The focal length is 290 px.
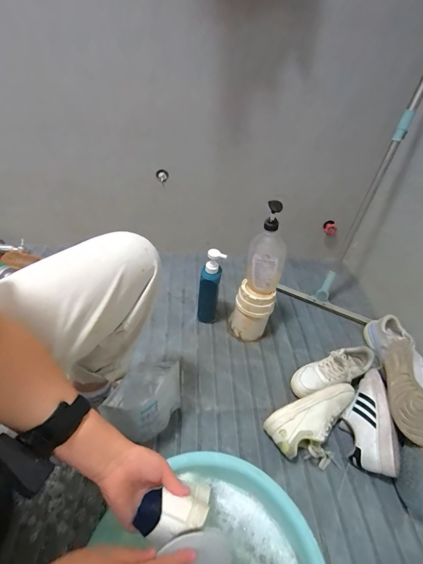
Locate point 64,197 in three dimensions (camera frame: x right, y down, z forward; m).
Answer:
(-0.539, -0.311, 1.052)

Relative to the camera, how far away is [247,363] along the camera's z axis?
87.0 cm

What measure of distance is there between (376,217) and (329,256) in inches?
10.02

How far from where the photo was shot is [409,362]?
0.726m

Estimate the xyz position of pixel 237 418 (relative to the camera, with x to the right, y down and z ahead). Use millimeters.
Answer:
(68, 359, 753)

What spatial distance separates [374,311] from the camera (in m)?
1.030

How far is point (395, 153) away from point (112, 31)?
0.808 meters

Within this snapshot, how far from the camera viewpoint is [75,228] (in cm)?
109.1

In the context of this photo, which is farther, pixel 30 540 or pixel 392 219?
pixel 392 219

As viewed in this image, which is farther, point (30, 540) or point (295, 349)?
point (295, 349)

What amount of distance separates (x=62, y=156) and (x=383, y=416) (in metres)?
1.233

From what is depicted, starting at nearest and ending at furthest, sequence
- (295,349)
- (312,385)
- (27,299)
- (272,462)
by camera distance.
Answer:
(27,299) < (272,462) < (312,385) < (295,349)

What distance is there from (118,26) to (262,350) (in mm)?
963

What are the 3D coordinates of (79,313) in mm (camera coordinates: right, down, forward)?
(-186, 45, 404)

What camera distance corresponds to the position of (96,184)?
40.42 inches

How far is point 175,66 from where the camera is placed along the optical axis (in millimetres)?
748

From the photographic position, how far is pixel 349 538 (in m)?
0.576

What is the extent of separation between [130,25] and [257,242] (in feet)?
2.097

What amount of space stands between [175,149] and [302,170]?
486 millimetres

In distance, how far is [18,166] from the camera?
996mm

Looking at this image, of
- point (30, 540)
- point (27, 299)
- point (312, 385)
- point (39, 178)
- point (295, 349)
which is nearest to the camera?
point (27, 299)

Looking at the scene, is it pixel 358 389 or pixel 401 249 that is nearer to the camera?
pixel 358 389

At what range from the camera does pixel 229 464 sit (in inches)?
21.53
